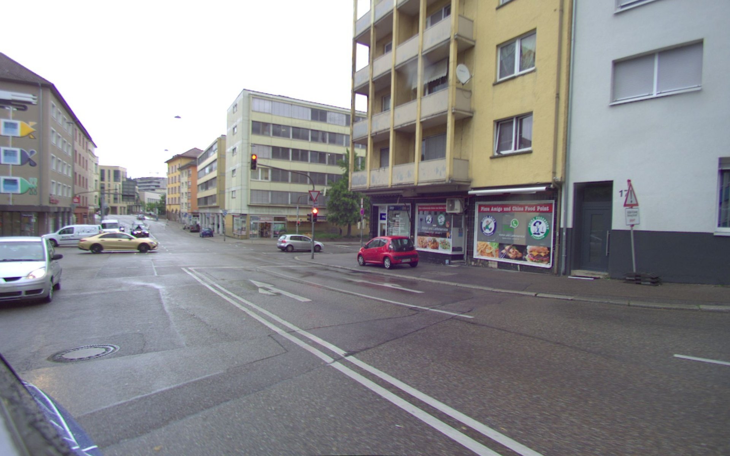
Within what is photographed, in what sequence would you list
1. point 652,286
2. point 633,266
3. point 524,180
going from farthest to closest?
point 524,180
point 633,266
point 652,286

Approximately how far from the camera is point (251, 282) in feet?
40.6

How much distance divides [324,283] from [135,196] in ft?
241

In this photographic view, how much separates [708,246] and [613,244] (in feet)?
7.31

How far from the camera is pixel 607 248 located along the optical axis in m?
12.4

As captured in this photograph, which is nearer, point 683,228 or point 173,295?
point 173,295

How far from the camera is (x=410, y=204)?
20485mm

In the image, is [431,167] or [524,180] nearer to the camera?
[524,180]

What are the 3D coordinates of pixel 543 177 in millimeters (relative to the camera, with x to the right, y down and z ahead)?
(6580, -1703, 13558)

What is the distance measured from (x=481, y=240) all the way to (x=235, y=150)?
4592 centimetres

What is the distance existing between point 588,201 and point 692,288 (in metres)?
3.96

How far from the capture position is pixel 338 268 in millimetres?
19104

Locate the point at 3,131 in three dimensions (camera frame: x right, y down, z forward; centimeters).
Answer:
(-3536, -922, 3775)

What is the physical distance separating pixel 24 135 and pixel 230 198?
23579 millimetres

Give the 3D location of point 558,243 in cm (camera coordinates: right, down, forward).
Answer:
(703, 58, 1340)

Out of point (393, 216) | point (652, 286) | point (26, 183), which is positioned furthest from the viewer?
point (26, 183)

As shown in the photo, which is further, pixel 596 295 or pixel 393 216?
pixel 393 216

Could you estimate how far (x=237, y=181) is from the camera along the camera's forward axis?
52.0 meters

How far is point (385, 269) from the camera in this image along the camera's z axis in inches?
679

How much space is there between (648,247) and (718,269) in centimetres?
158

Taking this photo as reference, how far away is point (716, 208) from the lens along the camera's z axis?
10167 millimetres

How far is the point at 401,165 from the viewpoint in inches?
740

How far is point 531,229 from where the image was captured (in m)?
14.4
